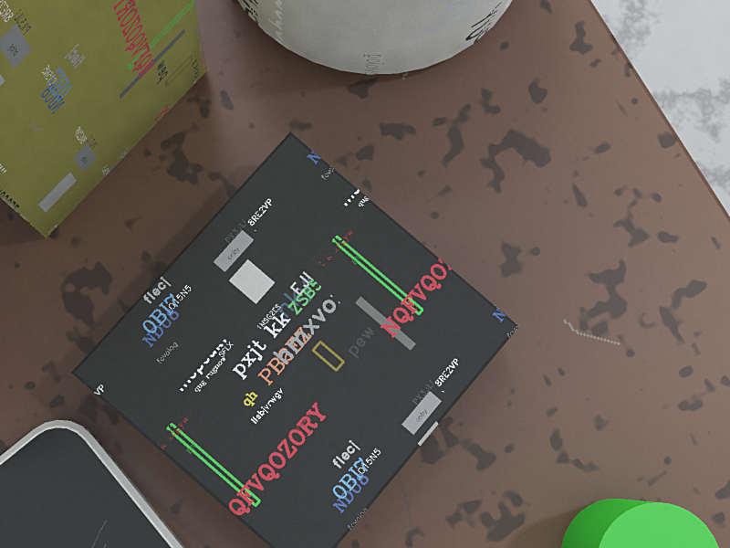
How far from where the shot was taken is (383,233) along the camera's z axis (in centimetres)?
28.6

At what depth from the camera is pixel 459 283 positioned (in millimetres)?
285

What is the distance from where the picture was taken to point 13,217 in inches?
12.09

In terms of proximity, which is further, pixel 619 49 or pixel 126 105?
pixel 619 49

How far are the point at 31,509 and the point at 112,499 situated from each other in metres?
0.02

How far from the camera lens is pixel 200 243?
0.28 m

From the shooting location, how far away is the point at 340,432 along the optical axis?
0.28 metres

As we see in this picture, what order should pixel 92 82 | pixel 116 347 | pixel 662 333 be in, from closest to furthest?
1. pixel 92 82
2. pixel 116 347
3. pixel 662 333

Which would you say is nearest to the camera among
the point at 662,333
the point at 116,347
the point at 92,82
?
the point at 92,82

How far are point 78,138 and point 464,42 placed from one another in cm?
10.6

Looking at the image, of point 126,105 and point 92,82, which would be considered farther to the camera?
point 126,105

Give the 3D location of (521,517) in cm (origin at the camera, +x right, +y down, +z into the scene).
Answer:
(4.1, 6.4, 30.4)

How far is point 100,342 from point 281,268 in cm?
4.7

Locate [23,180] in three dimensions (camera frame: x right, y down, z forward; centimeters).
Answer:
(-7.8, -2.1, 26.2)

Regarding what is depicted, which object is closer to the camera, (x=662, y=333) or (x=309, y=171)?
(x=309, y=171)

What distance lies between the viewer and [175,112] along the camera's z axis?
1.033ft

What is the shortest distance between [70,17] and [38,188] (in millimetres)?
64

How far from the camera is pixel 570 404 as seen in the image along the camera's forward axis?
1.016 ft

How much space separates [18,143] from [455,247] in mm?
122

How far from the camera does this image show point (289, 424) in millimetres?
276

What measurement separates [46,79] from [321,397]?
98mm

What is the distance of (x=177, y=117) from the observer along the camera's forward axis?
31.5 centimetres

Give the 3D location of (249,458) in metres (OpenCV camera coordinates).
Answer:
(-0.027, 0.044, 0.274)
